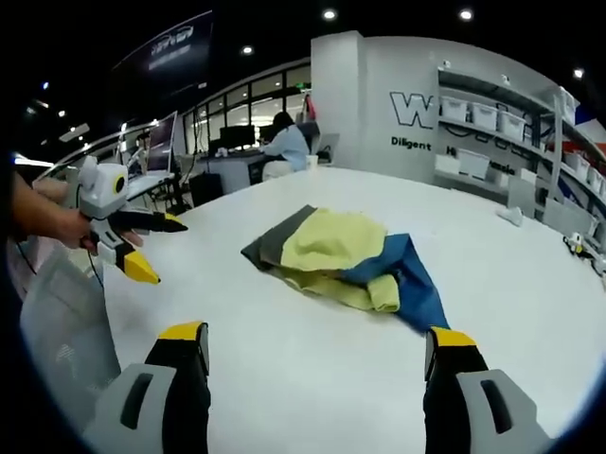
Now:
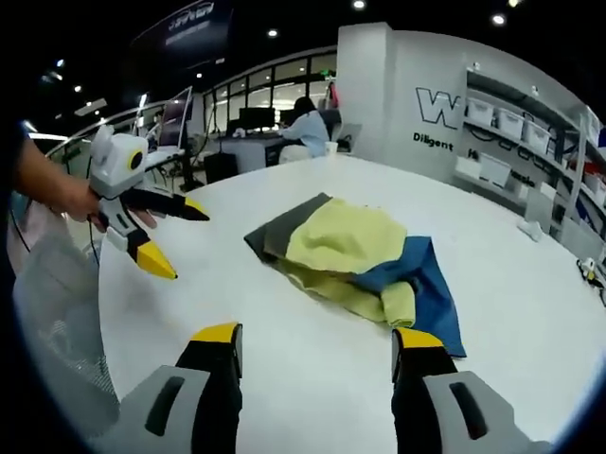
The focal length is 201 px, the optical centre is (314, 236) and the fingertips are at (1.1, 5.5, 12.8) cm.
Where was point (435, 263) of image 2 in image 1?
[415, 256]
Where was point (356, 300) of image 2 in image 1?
[346, 293]
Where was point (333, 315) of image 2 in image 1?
[327, 309]
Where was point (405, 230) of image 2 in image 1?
[385, 230]
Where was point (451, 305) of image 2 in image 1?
[433, 289]
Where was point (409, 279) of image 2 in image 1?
[393, 272]
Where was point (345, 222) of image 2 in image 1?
[330, 229]
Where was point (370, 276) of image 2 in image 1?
[357, 271]
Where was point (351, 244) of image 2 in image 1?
[337, 247]
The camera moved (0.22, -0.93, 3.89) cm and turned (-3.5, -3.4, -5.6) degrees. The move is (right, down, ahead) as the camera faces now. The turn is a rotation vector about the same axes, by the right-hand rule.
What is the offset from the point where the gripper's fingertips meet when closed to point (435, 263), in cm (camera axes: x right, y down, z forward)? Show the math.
Same point in image 1: (415, 256)
Lens distortion: too large to triangulate
Estimated depth ≈ 29.0 cm
Right of the camera ≈ 20.2 cm
Down from the camera ≈ 4.5 cm
Offset = (right, down, depth) − fingertips = (20.2, 4.5, 29.0) − (1.1, 5.5, 12.8) = (19.1, -1.0, 16.2) cm
Between the fingers? no
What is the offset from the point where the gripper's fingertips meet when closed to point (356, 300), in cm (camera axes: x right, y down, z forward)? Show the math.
Same point in image 1: (346, 293)
Lens distortion: small
Corrected for the turn = (346, 293) rotated by (3.5, 3.4, 5.6) degrees = (353, 284)
Disparity in y = 284 − 300 = -16 px
Pixels from centre = 284 − 236 = 48 px
Depth = (focal length × move down − pixels from centre × move ahead) ÷ disparity = (201 × (-0.93) − 48 × 3.89) ÷ (-16) = (-186.93 − 186.72) ÷ (-16) = -373.65 ÷ (-16) = 23.4 cm
Right of the camera ≈ 5.2 cm
Down from the camera ≈ 7.9 cm
Offset = (right, down, depth) − fingertips = (5.2, 7.9, 23.4) − (1.1, 5.5, 12.8) = (4.1, 2.4, 10.6) cm
Between the fingers? no
